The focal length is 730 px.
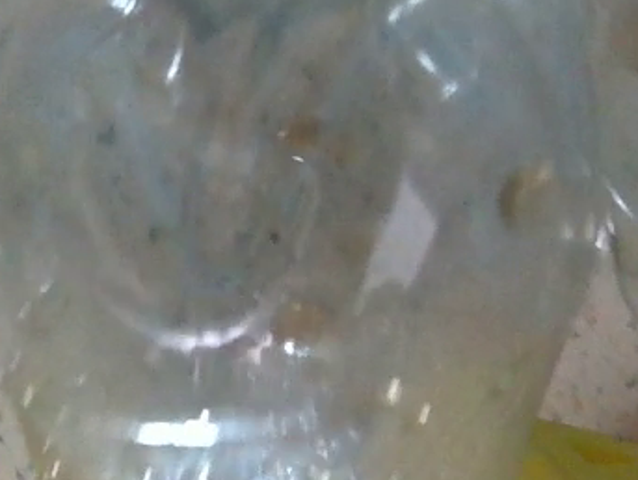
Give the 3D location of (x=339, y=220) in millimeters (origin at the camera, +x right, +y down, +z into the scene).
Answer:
(3, -3, 109)

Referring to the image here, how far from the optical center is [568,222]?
0.394 ft

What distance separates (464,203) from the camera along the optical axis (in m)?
0.112

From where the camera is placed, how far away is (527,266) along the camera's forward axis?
0.120m

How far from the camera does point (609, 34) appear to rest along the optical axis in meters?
0.112

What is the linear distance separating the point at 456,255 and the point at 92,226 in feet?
0.180

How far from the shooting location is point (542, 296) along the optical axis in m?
0.124

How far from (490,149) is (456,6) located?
0.071 ft

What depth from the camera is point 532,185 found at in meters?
0.115

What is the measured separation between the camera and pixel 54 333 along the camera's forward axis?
10.7 cm

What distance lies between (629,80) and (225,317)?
71 mm

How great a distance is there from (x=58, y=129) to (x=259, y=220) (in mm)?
31

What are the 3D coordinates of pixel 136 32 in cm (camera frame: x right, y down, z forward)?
(-2.4, -2.8, 9.3)

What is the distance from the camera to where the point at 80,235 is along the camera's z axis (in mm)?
101

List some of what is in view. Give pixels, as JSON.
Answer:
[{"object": "clear bottle", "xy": [263, 272]}]

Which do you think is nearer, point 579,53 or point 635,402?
point 579,53

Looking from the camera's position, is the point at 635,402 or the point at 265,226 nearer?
the point at 265,226

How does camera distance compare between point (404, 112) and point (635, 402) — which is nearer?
point (404, 112)
